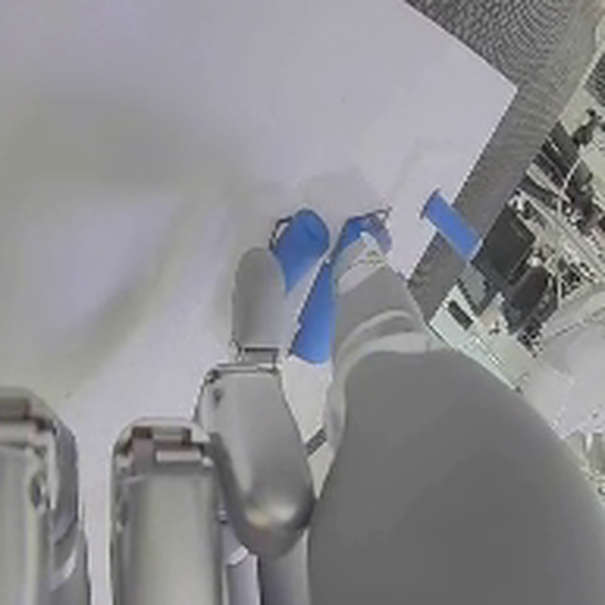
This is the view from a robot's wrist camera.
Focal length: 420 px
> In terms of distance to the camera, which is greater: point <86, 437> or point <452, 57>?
Looks like point <452, 57>.
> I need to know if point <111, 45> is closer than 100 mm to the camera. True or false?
True
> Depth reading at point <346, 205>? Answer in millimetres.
Roughly 196 mm from the viewpoint.
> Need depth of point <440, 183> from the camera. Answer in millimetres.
Maybe 289 mm.
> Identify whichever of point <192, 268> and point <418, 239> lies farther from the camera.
Point <418, 239> sits farther back.
